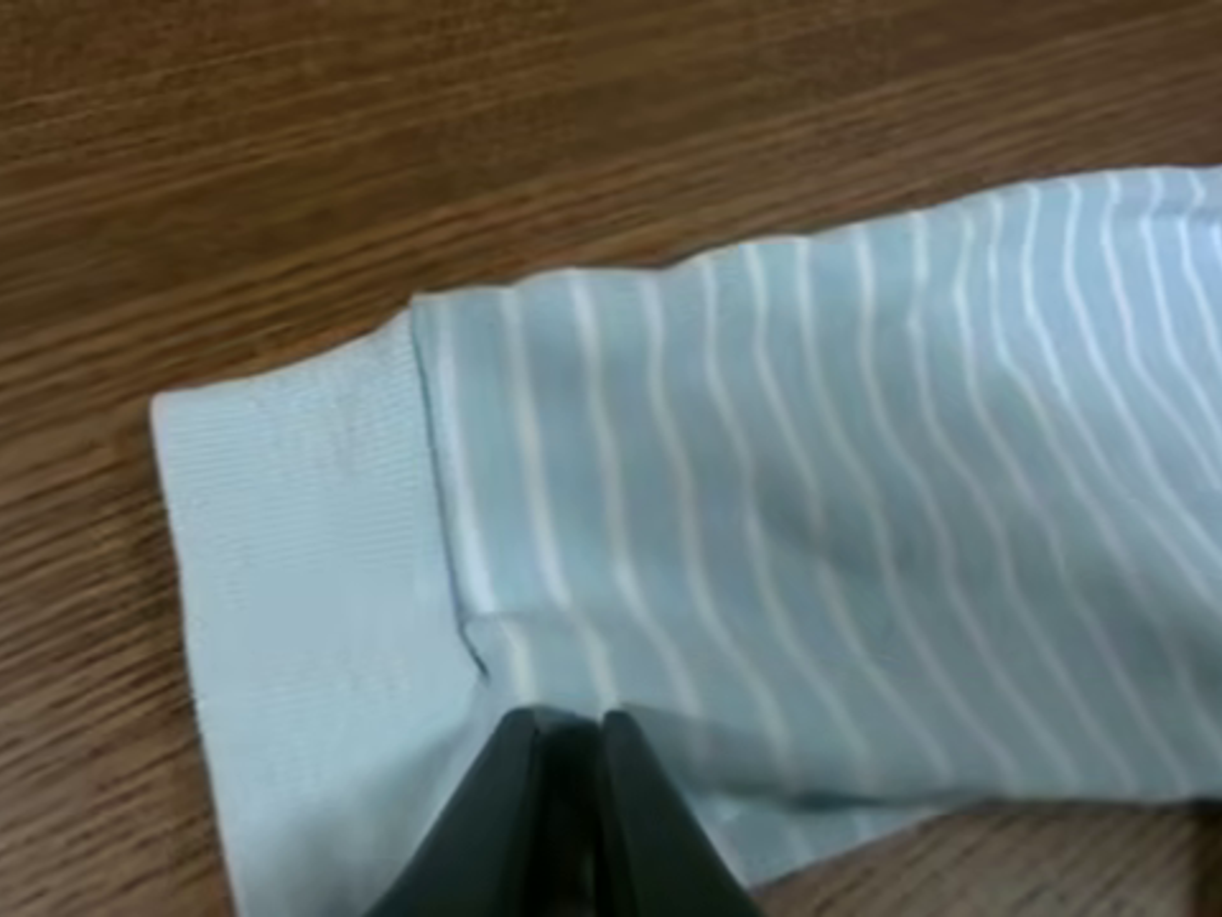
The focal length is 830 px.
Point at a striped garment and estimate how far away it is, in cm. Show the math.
Pixel: (894, 495)
Edges: (768, 241), (814, 859)
Size in pixels = sqrt((814 - 768)**2 + (859 - 241)**2) = 620 px
Real size ~ 9.1 cm
Distance from the camera = focal length * real size / size in pixels = 830 * 9.1 / 620 = 12.2 cm
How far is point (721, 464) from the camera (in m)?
0.12
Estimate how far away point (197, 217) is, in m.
0.11
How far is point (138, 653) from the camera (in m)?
0.10
